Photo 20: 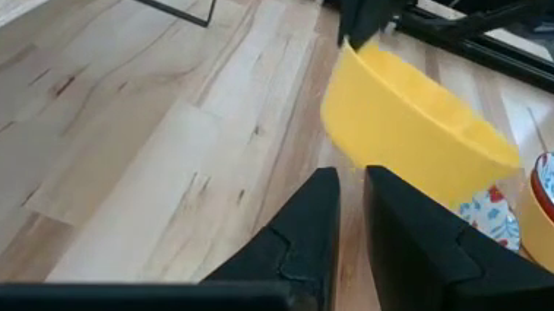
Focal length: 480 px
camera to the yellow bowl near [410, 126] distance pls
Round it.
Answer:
22 cm
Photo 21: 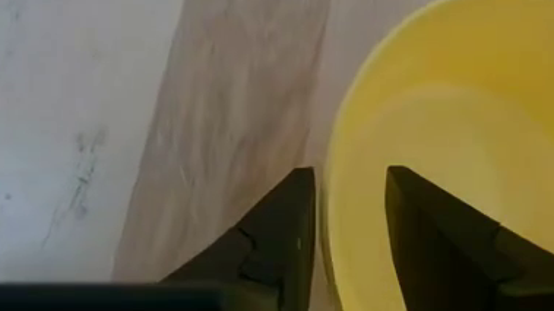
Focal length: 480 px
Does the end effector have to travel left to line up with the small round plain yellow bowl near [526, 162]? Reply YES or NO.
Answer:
NO
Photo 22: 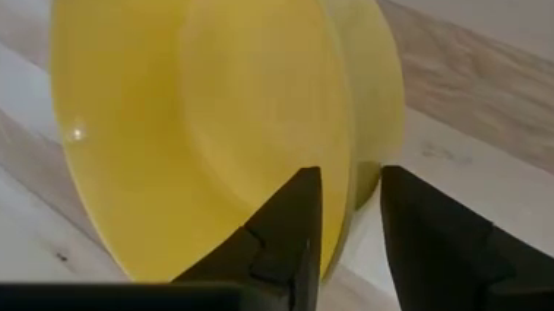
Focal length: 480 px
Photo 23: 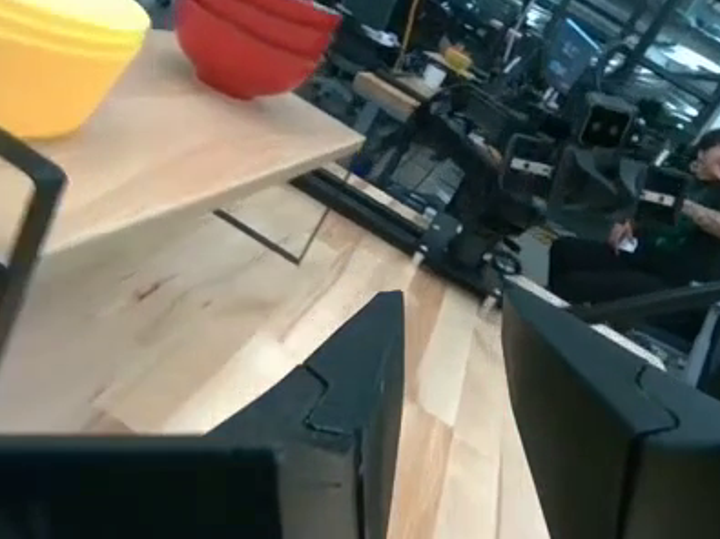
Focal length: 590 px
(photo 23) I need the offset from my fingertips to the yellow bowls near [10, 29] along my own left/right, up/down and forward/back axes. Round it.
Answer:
left: 14 cm, up: 5 cm, forward: 11 cm
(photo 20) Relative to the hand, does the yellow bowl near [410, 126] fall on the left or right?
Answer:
right
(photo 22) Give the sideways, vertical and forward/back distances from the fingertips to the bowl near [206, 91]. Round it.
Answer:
left: 5 cm, up: 0 cm, forward: 6 cm
